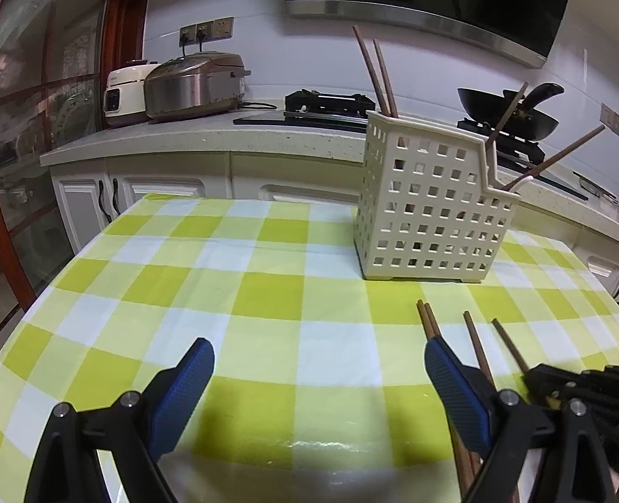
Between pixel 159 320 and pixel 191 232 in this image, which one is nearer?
pixel 159 320

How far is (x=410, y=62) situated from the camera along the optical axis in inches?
29.71

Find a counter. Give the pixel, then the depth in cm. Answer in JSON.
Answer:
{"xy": [212, 137], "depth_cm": 44.7}

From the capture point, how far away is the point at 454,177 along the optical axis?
7.89 inches

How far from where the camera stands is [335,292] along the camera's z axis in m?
0.243

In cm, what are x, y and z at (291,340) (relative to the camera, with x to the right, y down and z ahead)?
(-1.3, 6.4, 19.5)

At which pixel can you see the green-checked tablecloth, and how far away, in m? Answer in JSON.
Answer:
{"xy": [185, 275], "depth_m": 0.251}

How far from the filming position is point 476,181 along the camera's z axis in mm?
199

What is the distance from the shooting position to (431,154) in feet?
0.624

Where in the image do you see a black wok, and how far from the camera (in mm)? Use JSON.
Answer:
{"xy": [487, 108], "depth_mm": 502}

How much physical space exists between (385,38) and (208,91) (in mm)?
614

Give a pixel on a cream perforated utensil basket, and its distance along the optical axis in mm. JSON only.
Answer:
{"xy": [434, 203], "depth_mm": 213}

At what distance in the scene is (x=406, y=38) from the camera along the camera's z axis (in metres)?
0.708

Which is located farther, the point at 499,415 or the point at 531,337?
the point at 531,337

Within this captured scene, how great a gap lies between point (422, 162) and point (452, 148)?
28 mm

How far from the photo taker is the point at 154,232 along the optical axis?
1.043 feet

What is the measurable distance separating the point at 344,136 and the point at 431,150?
0.247m

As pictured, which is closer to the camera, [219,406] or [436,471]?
[436,471]

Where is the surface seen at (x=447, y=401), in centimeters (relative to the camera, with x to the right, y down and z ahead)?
(5.1, 5.5, 8.4)

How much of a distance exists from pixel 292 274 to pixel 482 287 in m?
0.205

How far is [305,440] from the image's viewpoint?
13.1 centimetres
